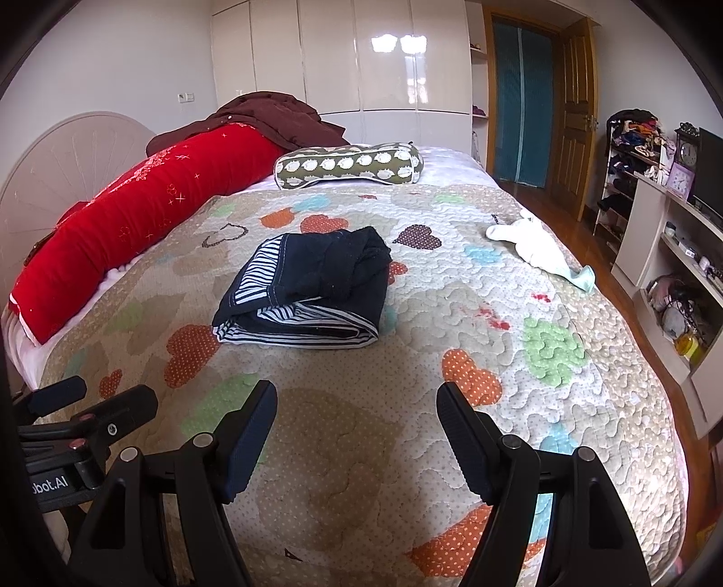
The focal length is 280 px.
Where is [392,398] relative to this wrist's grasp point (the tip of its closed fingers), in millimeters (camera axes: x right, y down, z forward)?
(27, 32, 79)

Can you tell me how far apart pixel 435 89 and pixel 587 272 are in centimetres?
205.6

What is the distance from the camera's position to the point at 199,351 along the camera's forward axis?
0.263m

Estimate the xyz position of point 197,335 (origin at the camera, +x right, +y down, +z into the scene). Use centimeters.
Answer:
(-18.3, 2.8, 28.4)

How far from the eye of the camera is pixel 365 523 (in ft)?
0.461

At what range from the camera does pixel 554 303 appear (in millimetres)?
272

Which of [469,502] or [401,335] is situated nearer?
[469,502]

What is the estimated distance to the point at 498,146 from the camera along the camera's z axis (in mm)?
2353

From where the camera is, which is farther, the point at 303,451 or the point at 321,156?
the point at 321,156

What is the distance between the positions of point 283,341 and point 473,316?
0.194 meters

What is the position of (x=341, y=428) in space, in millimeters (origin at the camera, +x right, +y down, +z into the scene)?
(-11, 87, 194)

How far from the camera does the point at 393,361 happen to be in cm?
23.8

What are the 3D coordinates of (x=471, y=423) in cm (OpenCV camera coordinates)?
(3.9, 3.8, 8.3)

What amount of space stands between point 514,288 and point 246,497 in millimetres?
343

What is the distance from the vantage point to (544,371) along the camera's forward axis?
8.18 inches

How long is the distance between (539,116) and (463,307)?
333.5cm

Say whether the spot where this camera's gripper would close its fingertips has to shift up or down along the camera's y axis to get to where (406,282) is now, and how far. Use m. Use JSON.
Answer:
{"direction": "up", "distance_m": 0.070}

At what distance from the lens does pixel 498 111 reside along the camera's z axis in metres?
2.080

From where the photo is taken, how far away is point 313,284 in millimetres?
254

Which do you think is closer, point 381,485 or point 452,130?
point 381,485

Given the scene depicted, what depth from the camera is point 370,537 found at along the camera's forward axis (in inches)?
5.27

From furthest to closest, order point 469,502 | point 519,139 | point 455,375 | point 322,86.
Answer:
point 519,139, point 322,86, point 455,375, point 469,502

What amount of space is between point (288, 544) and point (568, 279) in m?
0.410

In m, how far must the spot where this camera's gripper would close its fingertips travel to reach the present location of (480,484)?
0.075

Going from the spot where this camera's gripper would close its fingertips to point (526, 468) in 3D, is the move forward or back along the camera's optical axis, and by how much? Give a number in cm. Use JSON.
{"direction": "back", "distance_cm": 7.2}

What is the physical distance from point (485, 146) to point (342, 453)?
292.4 centimetres

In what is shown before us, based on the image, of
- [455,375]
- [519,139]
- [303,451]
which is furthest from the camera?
[519,139]
